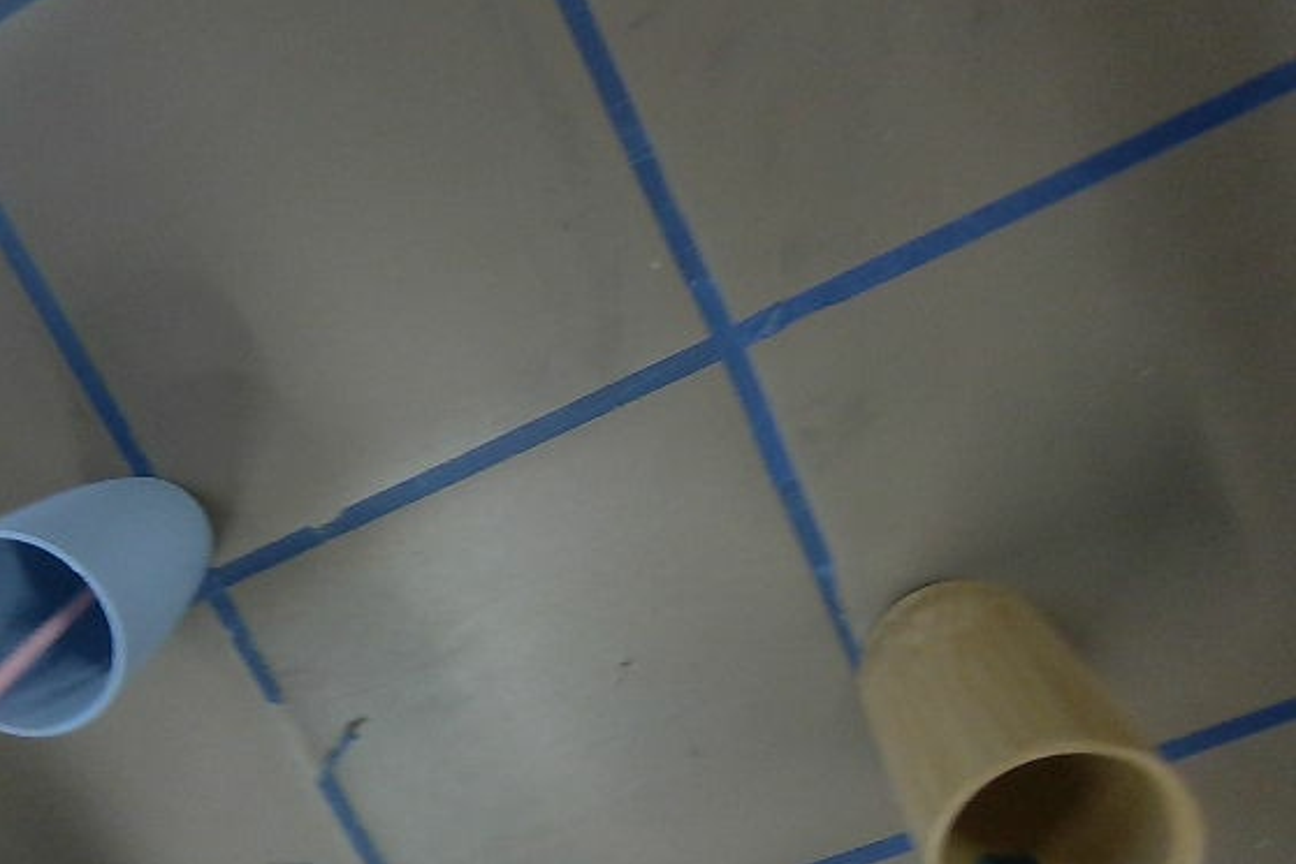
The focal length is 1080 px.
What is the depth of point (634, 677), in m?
0.469
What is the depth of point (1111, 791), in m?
0.370
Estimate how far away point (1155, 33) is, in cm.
38.4
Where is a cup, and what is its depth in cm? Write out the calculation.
Location: (1009, 751)
Opposite edges: (921, 853), (1109, 698)
Size in pixels = √((1109 - 921)² + (853 - 698)²) = 244 px
True size ≈ 8.6 cm
Depth = focal length × true size / size in pixels = 1080 × 8.6 / 244 = 38.1 cm
